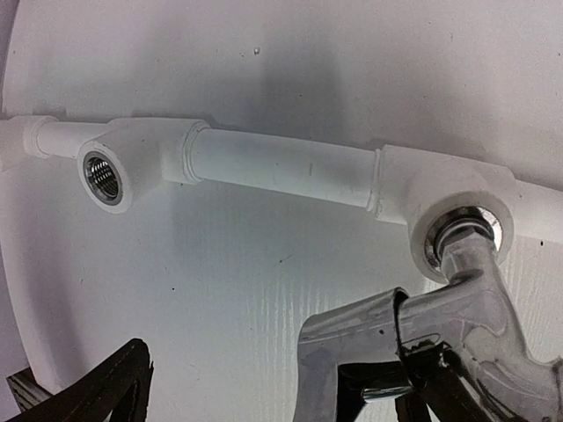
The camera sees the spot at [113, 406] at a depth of 65 mm.
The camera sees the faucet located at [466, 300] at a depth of 62 mm.
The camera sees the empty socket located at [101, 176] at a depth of 123 mm.
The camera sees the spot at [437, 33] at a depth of 124 mm.
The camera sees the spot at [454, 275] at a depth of 72 mm.
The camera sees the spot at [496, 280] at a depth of 63 mm.
